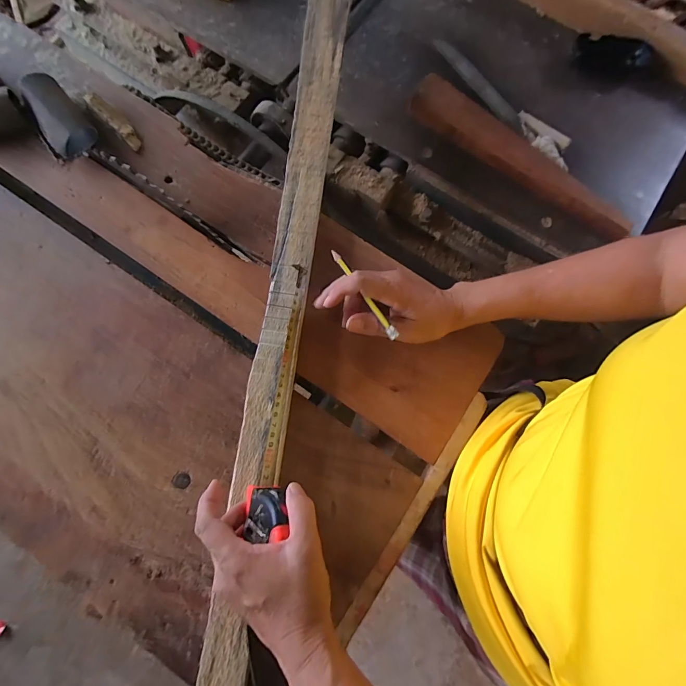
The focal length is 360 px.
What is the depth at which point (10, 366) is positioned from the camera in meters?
0.402

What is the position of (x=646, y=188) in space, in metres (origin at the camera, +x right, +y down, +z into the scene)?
(0.443, -0.226, 0.533)

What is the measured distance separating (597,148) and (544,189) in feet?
0.451

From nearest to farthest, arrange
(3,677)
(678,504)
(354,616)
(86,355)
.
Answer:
(678,504)
(354,616)
(86,355)
(3,677)

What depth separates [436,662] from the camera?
1.132 metres

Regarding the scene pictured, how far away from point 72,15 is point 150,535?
930 millimetres

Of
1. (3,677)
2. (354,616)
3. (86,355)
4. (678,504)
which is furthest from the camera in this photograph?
(3,677)

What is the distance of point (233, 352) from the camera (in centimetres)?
41.3

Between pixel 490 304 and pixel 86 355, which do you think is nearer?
pixel 490 304

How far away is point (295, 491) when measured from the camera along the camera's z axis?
0.311 m

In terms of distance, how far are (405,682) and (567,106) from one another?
149.0 centimetres

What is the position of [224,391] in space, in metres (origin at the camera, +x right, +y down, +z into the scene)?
(-0.131, 0.053, 0.402)

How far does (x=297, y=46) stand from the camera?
59.3cm

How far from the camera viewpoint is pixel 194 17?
1.959 ft

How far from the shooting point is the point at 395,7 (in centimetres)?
60.0

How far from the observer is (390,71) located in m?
0.580

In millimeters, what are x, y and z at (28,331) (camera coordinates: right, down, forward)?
(-354, -13, 410)

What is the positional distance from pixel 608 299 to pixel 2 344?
636mm

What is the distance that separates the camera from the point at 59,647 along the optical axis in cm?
114.3

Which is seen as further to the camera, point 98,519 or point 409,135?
point 409,135

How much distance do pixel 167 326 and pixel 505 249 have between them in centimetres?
49.4

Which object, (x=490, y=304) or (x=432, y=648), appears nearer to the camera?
(x=490, y=304)

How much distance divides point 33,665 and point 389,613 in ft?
3.600
